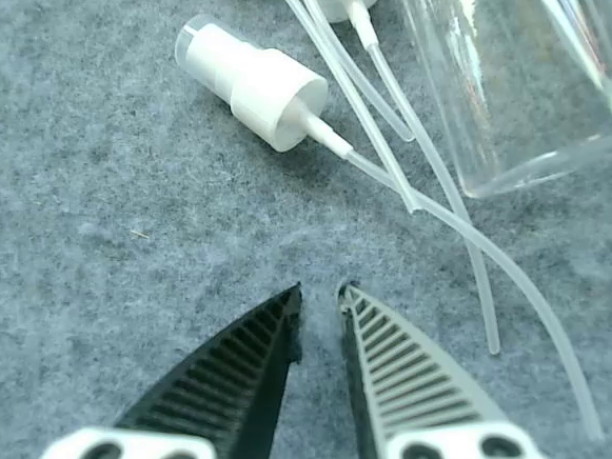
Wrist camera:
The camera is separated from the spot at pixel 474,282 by 12.9 cm.
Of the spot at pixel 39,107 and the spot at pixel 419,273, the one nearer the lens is the spot at pixel 419,273.
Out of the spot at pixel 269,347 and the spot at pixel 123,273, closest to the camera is the spot at pixel 269,347.
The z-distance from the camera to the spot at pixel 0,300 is 15.9 cm.
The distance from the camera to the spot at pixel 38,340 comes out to 15.5 cm.
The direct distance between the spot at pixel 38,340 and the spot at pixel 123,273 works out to 3.6 cm.
